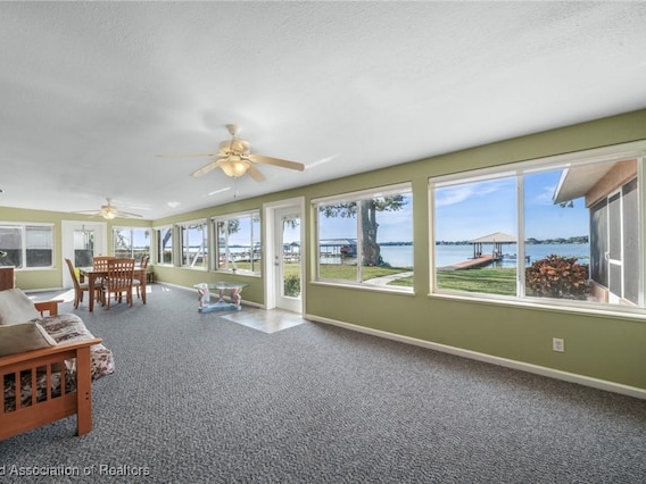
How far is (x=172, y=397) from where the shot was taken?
2.27m

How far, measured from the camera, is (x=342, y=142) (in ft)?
9.41

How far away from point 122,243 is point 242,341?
7450 millimetres

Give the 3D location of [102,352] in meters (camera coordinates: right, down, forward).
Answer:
(-1.79, 0.90, 2.25)

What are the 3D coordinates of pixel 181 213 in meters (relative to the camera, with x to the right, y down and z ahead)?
(-3.89, -0.80, 7.69)

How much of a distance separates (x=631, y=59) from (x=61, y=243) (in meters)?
10.7

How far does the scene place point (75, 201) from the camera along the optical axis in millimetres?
5928

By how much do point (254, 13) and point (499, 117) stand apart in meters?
2.09

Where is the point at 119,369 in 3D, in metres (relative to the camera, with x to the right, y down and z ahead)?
(-2.00, 1.26, 2.73)

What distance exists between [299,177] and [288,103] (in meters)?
2.17

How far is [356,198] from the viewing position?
4171 millimetres

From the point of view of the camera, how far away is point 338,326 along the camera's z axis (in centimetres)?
433

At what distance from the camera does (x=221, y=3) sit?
119 centimetres

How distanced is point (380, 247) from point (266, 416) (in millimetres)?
2651

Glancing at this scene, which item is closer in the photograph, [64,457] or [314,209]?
[64,457]

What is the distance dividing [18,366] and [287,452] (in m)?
1.65

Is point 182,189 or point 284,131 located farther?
point 182,189

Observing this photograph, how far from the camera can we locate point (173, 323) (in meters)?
4.37

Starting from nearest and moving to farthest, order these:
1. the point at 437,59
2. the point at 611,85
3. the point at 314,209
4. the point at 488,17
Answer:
the point at 488,17 < the point at 437,59 < the point at 611,85 < the point at 314,209

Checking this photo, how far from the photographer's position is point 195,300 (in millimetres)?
6186

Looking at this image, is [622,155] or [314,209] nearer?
[622,155]

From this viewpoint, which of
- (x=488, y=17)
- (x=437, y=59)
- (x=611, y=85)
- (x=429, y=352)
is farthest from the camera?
(x=429, y=352)

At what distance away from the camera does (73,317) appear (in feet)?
10.1
